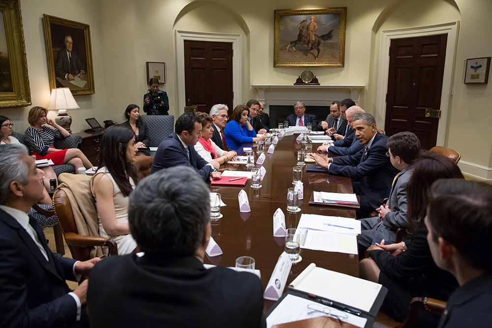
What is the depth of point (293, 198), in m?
2.304
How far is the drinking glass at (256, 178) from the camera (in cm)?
285.5
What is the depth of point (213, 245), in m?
1.688
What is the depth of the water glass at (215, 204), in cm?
215.6
